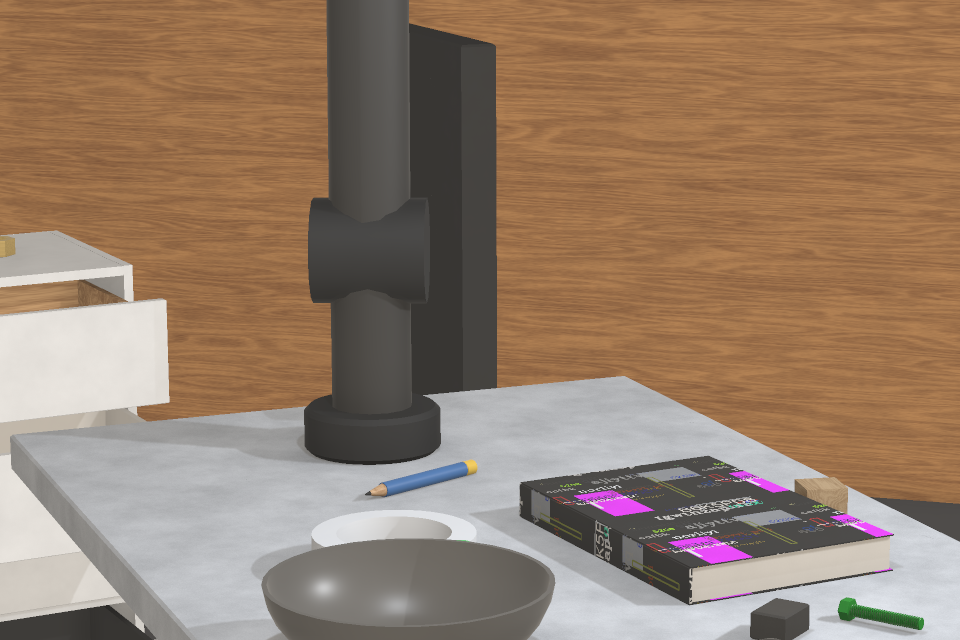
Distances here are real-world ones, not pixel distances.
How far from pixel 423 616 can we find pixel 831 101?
3160mm

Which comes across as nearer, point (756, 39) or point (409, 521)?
point (409, 521)

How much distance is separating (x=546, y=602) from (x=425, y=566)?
0.417 ft

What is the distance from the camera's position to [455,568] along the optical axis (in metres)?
1.588

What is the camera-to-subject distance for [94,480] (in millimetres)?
1928

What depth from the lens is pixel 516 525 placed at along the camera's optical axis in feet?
5.925

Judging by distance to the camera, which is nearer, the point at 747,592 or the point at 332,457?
the point at 747,592

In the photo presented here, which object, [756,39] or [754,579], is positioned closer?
[754,579]

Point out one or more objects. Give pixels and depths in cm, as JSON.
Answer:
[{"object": "block", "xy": [779, 620], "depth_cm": 155.2}, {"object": "book", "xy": [704, 529], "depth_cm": 170.6}]

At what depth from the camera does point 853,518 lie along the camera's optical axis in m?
1.730

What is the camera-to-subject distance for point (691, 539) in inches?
66.29

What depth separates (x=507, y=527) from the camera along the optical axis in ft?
5.910

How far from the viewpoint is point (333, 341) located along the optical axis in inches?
78.24

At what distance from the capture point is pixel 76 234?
5.108m

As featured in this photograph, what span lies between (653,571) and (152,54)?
3.466 m

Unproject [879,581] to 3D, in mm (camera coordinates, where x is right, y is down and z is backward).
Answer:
(258, 169, -1676)

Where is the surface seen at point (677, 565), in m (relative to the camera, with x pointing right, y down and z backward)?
(0.124, 0.155, -1.638)

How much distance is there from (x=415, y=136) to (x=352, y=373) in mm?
2670
